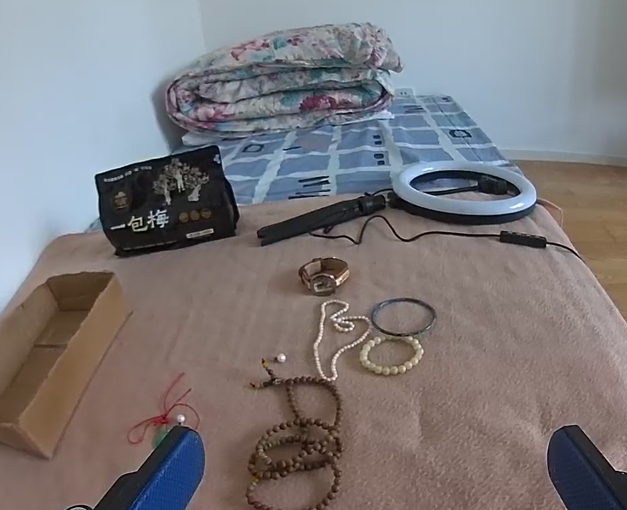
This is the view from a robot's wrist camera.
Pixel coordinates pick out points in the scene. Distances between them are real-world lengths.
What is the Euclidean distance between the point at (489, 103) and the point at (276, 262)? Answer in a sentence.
They're about 143.7 cm apart.
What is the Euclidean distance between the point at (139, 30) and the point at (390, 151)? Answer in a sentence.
They're about 91.1 cm apart.
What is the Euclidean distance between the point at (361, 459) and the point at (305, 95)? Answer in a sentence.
They're about 113.9 cm apart.
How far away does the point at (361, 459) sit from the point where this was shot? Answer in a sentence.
It's roughly 29.7 cm from the lens.
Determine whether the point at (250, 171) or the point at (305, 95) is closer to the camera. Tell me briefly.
Should be the point at (250, 171).
